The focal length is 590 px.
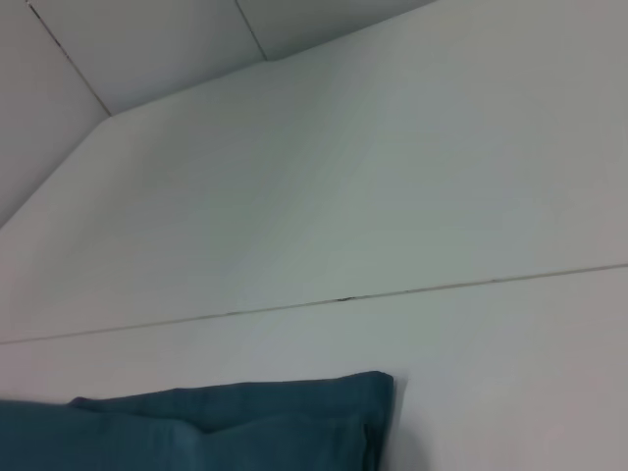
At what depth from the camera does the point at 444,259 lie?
0.44 meters

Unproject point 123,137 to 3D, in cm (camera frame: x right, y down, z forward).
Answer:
(-34.5, -17.6, 105.0)

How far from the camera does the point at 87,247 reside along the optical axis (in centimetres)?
75.7

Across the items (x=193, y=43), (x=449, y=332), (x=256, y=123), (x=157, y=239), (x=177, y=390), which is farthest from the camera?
(x=193, y=43)

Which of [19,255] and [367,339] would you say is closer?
[367,339]

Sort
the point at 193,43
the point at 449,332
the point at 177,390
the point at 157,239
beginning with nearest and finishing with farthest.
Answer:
the point at 449,332
the point at 177,390
the point at 157,239
the point at 193,43

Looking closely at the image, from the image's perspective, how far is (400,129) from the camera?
2.042 ft

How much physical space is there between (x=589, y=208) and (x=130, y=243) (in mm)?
505

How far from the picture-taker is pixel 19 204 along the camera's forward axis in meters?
1.03

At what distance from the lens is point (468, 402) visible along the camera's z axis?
34.2cm

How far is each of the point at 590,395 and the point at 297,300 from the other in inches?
9.24

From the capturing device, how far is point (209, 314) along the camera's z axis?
52.5 cm

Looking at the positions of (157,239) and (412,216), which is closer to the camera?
(412,216)

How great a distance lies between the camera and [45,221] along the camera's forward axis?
0.90 m

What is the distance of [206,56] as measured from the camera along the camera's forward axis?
3.405 feet

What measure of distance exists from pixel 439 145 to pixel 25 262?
0.58m

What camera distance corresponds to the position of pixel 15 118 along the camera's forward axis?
103.8 cm

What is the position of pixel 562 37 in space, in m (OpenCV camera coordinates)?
(0.248, -0.205, 0.613)

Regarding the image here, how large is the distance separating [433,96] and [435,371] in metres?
0.37

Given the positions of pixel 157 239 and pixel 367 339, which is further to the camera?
pixel 157 239

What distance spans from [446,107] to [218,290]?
29.7 centimetres

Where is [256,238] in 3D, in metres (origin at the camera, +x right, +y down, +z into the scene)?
(-0.062, 0.001, 0.586)

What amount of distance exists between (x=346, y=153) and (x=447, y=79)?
14.2 centimetres
